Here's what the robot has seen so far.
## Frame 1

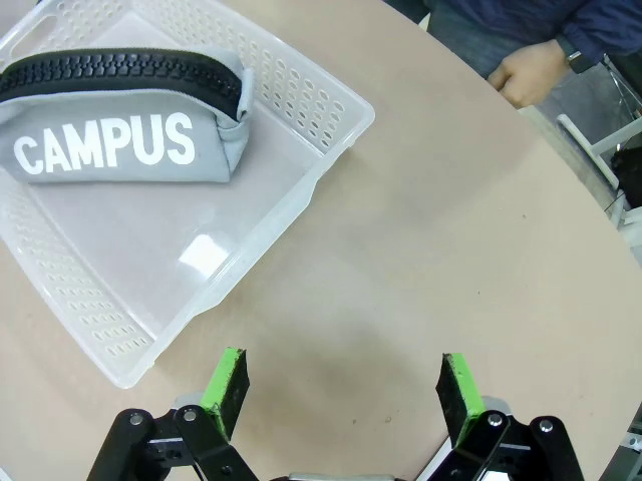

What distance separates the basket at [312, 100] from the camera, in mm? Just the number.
228
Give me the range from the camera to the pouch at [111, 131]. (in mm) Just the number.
204
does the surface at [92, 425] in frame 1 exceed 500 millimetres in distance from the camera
no
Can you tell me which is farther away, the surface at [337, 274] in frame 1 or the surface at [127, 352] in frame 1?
surface at [337, 274] in frame 1
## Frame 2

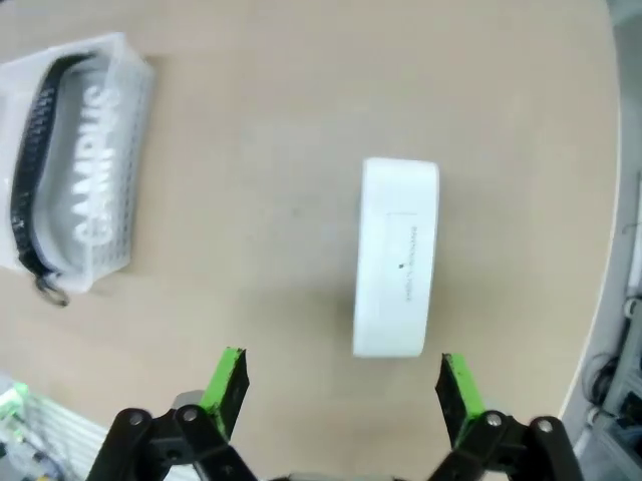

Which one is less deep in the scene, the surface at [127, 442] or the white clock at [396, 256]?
surface at [127, 442]
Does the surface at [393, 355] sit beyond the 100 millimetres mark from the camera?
yes
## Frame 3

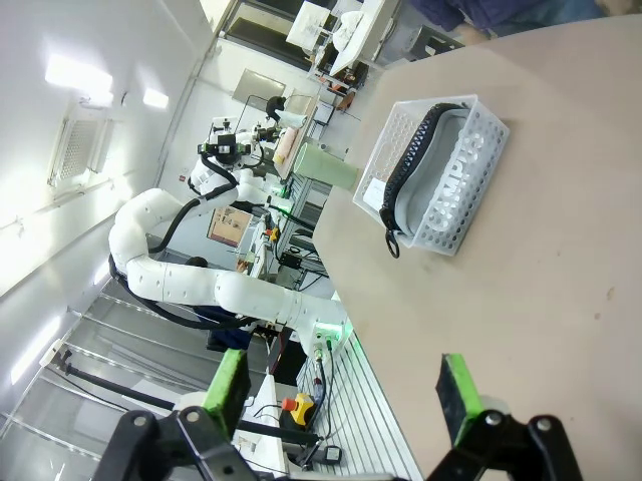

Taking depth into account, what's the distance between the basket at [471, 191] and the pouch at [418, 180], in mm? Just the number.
72
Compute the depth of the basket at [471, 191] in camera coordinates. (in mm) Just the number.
435
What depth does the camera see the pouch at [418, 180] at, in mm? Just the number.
462
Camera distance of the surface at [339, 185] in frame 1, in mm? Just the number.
275
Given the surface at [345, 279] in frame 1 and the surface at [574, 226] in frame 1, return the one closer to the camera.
surface at [345, 279] in frame 1
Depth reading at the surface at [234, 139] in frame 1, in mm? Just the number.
222
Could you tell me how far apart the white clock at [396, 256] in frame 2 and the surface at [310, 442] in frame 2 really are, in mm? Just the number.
218
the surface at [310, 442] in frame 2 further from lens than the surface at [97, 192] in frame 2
yes
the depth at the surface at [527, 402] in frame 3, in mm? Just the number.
276
